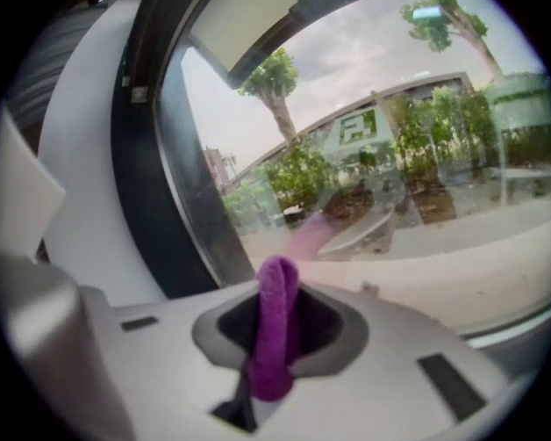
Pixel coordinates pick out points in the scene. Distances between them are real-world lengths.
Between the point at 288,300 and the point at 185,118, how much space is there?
18.59 inches

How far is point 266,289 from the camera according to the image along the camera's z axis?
0.271 ft

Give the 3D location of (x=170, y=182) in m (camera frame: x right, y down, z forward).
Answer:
(-0.236, -0.084, 0.246)

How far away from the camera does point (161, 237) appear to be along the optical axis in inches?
9.65

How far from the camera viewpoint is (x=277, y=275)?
0.086 metres

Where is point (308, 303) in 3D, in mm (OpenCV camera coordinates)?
(22, 57, 81)

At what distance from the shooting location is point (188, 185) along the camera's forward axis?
281 millimetres

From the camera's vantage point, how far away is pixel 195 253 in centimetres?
28.1

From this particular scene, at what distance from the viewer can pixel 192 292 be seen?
279 millimetres

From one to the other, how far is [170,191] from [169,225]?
0.076 m

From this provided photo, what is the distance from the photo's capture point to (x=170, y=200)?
0.247 meters

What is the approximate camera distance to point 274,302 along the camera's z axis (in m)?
0.079

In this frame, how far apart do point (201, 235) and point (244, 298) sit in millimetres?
275

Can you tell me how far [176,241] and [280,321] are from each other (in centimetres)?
29.6

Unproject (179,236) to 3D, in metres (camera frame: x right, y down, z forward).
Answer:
(-0.219, 0.038, 0.263)

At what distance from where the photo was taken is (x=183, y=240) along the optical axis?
268 mm
